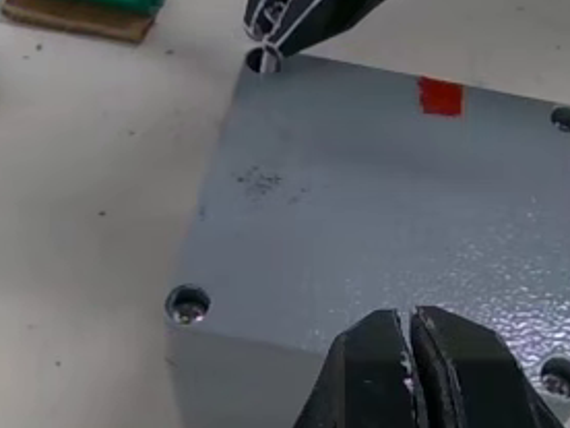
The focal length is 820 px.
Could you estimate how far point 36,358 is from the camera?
0.636ft

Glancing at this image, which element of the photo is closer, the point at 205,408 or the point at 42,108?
the point at 205,408

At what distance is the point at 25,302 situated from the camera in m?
0.203

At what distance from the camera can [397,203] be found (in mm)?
157

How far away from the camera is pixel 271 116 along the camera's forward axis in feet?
0.545

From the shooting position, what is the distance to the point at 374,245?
15.1 cm

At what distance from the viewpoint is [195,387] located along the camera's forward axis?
6.23 inches

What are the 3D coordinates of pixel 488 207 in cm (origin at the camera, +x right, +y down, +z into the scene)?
(4.0, -0.1, 15.8)

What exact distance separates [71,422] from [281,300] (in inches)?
2.82

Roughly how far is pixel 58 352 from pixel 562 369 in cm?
11.8

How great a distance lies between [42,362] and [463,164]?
0.356ft

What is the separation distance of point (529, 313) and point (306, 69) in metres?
0.068

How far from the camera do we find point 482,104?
0.562 feet

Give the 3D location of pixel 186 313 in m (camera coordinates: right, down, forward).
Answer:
(-0.017, 0.018, 0.144)

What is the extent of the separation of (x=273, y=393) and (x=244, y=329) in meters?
0.022

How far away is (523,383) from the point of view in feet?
0.240

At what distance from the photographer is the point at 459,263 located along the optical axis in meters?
0.150

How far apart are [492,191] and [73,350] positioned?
0.347ft

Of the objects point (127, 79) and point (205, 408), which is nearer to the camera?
point (205, 408)

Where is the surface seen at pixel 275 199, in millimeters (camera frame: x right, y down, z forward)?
(-2, -3, 156)
